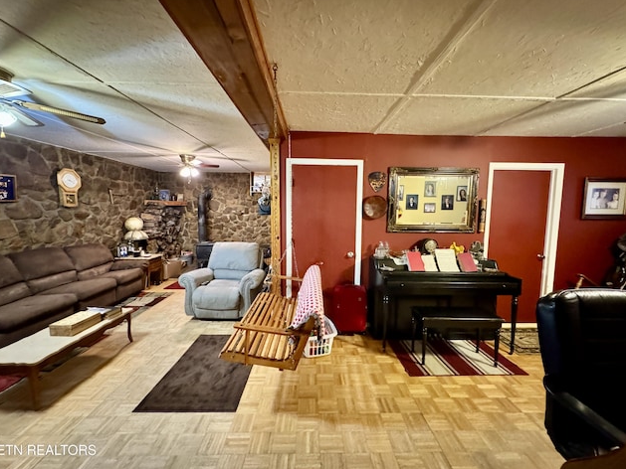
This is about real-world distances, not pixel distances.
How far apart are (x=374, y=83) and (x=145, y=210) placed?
5.72m

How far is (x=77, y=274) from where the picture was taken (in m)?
3.70

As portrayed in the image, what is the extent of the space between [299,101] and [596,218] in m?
3.73

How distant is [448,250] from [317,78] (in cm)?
221

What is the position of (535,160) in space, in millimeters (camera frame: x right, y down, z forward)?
(2628, -876, 3024)

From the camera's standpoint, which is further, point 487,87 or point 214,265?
point 214,265

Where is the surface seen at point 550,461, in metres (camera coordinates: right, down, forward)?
(1.40, 1.34, 1.52)

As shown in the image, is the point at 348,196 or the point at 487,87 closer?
the point at 487,87

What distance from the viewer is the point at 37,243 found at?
3.52 meters

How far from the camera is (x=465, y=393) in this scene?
6.84 feet

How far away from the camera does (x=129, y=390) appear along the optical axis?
2.07m

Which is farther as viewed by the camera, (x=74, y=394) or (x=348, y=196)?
(x=348, y=196)

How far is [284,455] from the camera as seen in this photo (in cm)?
154

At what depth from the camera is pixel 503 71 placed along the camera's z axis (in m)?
1.60

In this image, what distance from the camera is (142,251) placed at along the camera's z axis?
495 cm

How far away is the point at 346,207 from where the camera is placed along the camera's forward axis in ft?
10.1

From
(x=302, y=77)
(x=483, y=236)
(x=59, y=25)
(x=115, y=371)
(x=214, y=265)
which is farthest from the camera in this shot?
(x=214, y=265)

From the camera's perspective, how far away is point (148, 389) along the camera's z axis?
2096mm

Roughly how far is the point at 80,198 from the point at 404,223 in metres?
4.94

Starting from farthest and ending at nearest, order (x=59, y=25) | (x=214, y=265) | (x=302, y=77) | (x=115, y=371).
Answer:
(x=214, y=265), (x=115, y=371), (x=302, y=77), (x=59, y=25)

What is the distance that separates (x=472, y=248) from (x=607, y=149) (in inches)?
77.6

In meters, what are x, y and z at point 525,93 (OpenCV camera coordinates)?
(1.59, -1.05, 1.91)

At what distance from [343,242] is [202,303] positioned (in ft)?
6.61
